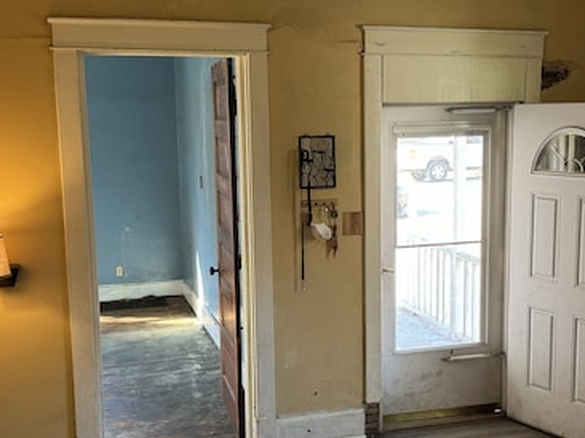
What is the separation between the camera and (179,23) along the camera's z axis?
13.3ft

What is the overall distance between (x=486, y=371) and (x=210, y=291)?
287 centimetres

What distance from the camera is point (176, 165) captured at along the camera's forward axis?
8316mm

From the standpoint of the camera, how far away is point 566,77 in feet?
15.4

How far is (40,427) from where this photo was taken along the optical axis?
13.4 feet

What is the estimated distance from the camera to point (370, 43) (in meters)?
4.33

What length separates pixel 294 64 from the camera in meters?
4.25

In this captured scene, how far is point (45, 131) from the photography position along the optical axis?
13.0 feet

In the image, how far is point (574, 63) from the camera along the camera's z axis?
4.68 meters

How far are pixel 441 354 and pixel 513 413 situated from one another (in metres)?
0.55

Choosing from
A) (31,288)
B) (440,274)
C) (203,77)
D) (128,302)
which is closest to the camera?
(31,288)

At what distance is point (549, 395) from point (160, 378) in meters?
2.67

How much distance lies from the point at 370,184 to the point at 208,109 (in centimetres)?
249

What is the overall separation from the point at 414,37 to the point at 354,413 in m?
2.07

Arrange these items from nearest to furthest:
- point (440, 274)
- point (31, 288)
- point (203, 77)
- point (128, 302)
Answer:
point (31, 288) < point (440, 274) < point (203, 77) < point (128, 302)

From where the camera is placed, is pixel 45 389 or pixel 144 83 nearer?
pixel 45 389

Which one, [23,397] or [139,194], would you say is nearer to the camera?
[23,397]

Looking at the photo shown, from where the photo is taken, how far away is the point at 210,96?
638 centimetres

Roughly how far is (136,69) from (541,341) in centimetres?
511

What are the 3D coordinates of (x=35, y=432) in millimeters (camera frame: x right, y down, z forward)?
(-1252, 1046, 4088)

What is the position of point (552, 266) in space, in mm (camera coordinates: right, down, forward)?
(1431, 259, 4434)

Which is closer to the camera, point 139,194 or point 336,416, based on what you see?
point 336,416

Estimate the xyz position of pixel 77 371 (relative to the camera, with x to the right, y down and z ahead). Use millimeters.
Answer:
(-1047, 748, 4081)
